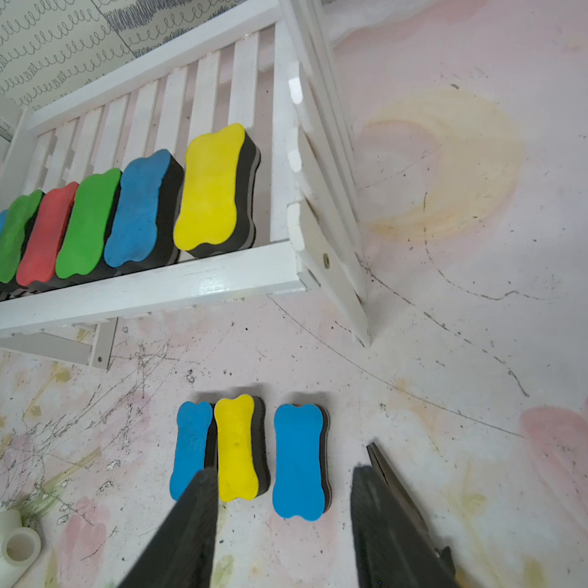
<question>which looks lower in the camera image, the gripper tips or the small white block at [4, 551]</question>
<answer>The small white block at [4, 551] is lower in the camera image.</answer>
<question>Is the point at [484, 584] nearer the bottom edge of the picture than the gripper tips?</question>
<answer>Yes.</answer>
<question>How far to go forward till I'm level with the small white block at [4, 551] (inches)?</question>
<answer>Still 4.2 in.</answer>
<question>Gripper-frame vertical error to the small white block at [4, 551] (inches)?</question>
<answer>It's 9.4 in down.</answer>
